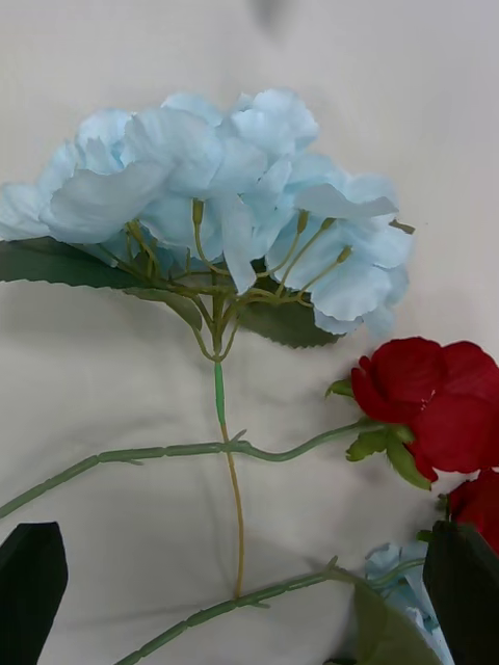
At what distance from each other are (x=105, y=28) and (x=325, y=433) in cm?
25.2

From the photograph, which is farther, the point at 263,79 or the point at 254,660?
the point at 254,660

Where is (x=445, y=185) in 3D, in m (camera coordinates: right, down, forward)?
(0.123, -0.092, 0.252)

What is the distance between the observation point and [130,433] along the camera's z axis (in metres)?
0.231

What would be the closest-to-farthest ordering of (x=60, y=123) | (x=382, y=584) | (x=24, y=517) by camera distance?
(x=60, y=123), (x=24, y=517), (x=382, y=584)

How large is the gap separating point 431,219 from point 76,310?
0.217m

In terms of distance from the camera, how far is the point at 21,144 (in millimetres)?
190

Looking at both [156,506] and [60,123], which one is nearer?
[60,123]

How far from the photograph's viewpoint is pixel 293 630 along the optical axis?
29.2 cm

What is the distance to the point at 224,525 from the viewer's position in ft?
0.850

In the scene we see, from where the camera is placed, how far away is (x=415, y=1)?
0.736ft

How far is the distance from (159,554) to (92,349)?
137 mm

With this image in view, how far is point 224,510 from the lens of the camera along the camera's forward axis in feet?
0.843

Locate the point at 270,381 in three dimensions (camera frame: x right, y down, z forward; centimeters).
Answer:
(1.4, 3.0, 24.7)

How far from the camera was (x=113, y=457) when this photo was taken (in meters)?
0.232

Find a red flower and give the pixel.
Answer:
[431,401]

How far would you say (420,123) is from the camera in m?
0.239

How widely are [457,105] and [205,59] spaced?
0.154m
